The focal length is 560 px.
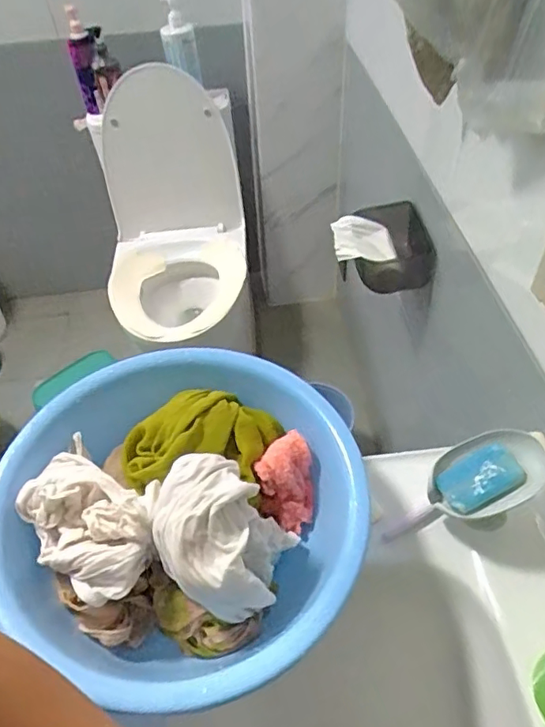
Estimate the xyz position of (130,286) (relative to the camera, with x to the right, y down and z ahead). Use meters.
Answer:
(-0.363, -0.197, 1.425)

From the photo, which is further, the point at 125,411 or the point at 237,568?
the point at 125,411

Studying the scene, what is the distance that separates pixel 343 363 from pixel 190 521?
1362 millimetres

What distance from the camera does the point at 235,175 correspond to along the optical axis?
75.99 inches

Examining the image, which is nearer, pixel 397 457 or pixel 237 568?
pixel 237 568

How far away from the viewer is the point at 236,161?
1.835 m

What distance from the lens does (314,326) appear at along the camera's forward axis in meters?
1.789

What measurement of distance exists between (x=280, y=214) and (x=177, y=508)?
51.40 inches

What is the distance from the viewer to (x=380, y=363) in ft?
5.580

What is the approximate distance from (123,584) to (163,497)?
0.077 meters

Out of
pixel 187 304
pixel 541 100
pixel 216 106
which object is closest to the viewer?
pixel 541 100

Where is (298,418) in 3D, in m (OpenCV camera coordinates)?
(0.027, 0.058, 0.583)

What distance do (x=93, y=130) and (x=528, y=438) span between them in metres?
1.234

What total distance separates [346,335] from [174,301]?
22.44 inches

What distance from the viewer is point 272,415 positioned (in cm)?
59.3

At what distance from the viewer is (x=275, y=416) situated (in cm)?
59.3

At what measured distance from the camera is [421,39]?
63.8cm

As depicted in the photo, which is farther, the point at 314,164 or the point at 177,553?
the point at 314,164

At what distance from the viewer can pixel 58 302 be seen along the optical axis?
177.5 centimetres

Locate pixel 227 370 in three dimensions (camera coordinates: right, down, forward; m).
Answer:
(-0.048, 0.007, 0.593)

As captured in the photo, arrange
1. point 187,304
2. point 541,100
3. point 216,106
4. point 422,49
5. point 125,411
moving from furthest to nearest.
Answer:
point 187,304 → point 216,106 → point 422,49 → point 125,411 → point 541,100

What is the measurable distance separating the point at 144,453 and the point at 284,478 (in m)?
0.139

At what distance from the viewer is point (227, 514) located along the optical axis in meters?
0.448
